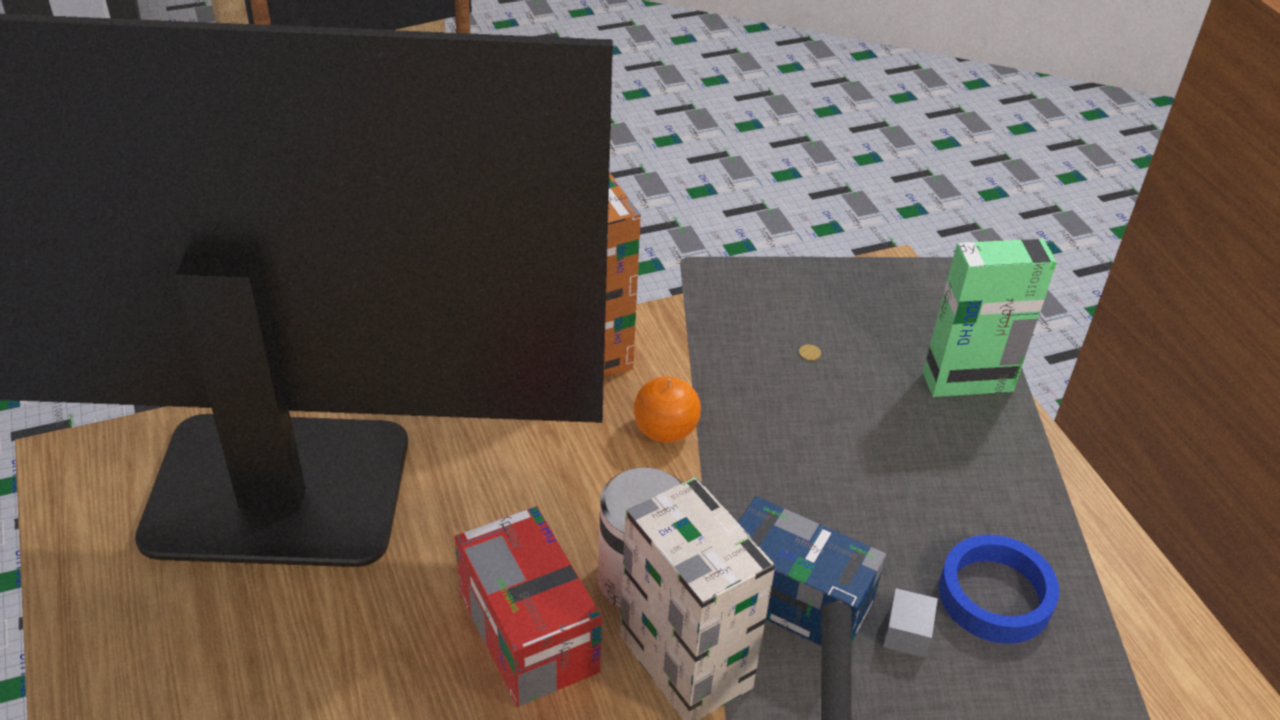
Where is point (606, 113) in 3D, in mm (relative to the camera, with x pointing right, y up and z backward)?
(-23, 170, -900)

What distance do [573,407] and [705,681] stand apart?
254 mm

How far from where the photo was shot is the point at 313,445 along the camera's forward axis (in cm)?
121.5

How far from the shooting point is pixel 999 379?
130.1cm

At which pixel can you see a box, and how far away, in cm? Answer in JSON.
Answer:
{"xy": [693, 598], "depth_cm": 92.6}

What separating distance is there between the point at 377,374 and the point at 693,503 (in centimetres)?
29.2

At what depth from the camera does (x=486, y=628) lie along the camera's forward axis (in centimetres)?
105.2

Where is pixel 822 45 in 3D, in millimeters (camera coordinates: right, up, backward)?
(510, 878, -3635)

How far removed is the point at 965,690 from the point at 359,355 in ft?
1.85

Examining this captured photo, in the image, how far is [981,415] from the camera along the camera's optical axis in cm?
129.1

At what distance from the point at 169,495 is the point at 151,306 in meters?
0.21

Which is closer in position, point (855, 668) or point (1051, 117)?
point (855, 668)

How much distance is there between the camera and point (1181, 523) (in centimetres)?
165.5

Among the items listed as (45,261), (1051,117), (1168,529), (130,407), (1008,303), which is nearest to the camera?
(45,261)

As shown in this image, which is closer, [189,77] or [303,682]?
[189,77]

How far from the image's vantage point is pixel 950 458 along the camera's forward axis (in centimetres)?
124.8

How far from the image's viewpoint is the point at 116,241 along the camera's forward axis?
985mm

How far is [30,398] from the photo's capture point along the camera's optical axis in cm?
110.4
